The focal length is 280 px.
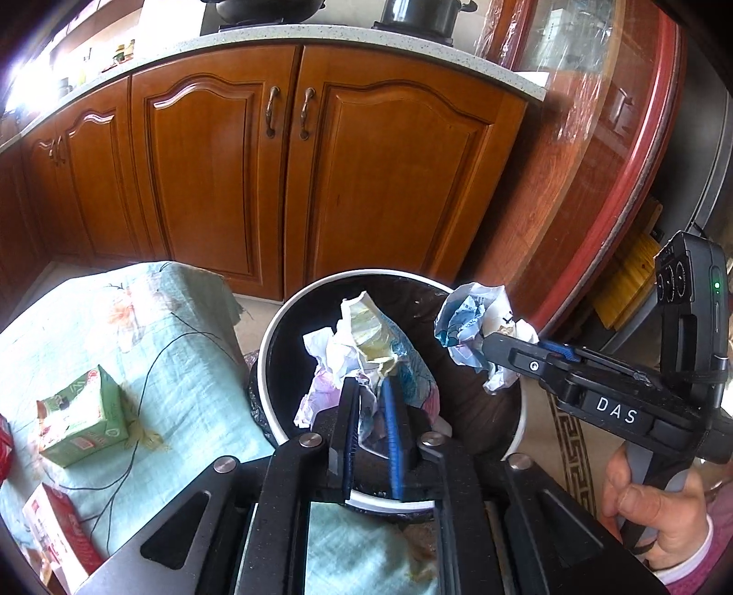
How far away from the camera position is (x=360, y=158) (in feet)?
1.519

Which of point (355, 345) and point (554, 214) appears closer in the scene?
point (355, 345)

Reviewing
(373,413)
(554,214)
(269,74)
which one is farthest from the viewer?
(554,214)

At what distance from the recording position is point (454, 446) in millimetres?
73

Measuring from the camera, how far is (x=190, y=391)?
0.166 metres

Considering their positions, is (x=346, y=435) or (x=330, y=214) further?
(x=330, y=214)

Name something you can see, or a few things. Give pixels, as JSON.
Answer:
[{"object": "red wrapper", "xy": [3, 446]}, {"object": "white-rimmed bin", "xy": [292, 321]}, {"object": "green carton", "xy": [82, 419]}, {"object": "red-and-white packet", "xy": [54, 526]}]

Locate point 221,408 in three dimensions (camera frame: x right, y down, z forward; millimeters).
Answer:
(-100, 65, 164)

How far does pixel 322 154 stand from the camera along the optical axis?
459 mm

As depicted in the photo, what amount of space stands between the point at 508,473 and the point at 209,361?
0.205 meters

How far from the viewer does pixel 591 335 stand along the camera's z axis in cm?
92.8

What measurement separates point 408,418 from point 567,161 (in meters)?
0.607

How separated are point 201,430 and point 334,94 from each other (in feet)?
1.611

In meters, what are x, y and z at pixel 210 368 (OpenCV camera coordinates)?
(-0.119, 0.043, 0.186)

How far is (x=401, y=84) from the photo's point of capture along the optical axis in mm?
361

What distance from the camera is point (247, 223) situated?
55.8 cm

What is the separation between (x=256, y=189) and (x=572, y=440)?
1.215 meters

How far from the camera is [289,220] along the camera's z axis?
554 mm
